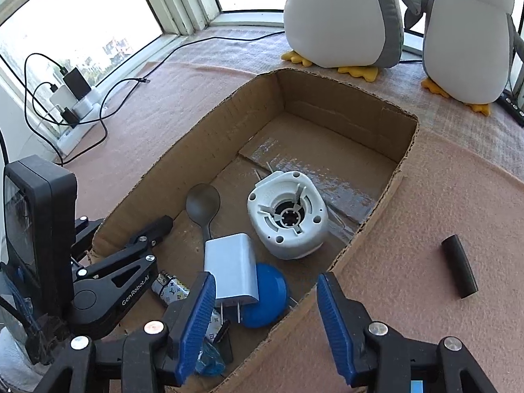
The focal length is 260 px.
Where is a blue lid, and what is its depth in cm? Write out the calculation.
Location: (268, 298)
Endpoints: (257, 328), (278, 269)
Span in the image = √((278 − 257)² + (328 − 269)²) = 63 px
Actual span ≈ 4.5 cm
Depth = focal length × actual span / span in the image = 260 × 4.5 / 63 = 18.6 cm
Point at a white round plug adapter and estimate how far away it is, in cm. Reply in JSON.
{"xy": [287, 216], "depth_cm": 18.6}
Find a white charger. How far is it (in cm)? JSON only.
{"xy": [229, 268], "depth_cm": 17.3}
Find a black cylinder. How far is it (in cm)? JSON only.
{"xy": [459, 272], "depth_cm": 16.1}
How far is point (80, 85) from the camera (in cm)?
38.6
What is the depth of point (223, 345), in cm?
17.6
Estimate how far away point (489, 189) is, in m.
0.191
